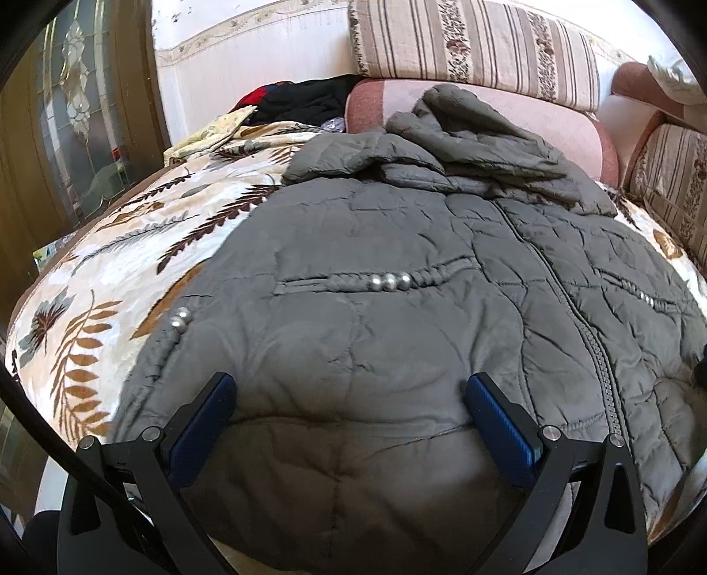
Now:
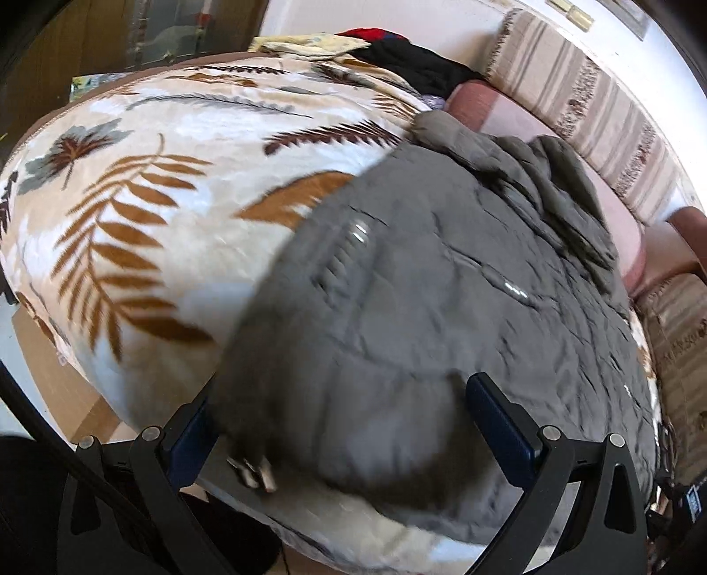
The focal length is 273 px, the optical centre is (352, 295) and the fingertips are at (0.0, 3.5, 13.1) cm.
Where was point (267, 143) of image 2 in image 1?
[160, 261]
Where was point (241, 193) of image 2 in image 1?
[137, 316]
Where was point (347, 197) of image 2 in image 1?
[190, 285]
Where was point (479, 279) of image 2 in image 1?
[323, 296]
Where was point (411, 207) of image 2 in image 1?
[243, 263]
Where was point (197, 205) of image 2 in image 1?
[112, 339]
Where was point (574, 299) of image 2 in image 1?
[510, 238]
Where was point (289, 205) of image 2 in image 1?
[161, 312]
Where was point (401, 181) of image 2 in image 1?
[242, 240]
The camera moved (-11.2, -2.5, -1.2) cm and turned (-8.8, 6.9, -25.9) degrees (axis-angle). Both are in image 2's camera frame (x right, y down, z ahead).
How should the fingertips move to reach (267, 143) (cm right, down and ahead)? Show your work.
In image 1: (160, 261)
Lens distortion: too large to triangulate
Depth ≈ 21.0 cm
Right of the camera ≈ -7.7 cm
Down from the camera ≈ -13.8 cm
From the fingertips = (right, down, depth) - fingertips = (-7.7, -13.8, 21.0) - (0.0, 3.5, 13.1) = (-7.7, -17.3, 7.9) cm
If I closed now, would that point be between the fingertips? no
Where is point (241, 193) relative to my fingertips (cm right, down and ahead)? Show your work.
In image 1: (137, 316)
Lens distortion: too large to triangulate
Depth ≈ 15.8 cm
Right of the camera ≈ -7.2 cm
Down from the camera ≈ -6.6 cm
From the fingertips = (right, down, depth) - fingertips = (-7.2, -6.6, 15.8) - (0.0, 3.5, 13.1) = (-7.2, -10.1, 2.7) cm
If I closed now, would that point be between the fingertips? no
